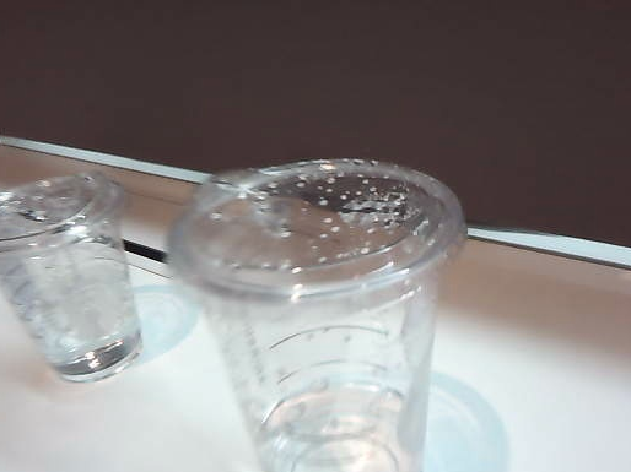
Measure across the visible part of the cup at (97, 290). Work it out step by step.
Real span: about 12.4 cm
Opposite edges: (16, 188), (141, 346)
Span in pixels = sqrt((141 - 16)^2 + (346 - 188)^2) = 201 px
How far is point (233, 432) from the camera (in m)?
0.303
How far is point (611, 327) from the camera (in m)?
0.338
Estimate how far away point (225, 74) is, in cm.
50.5
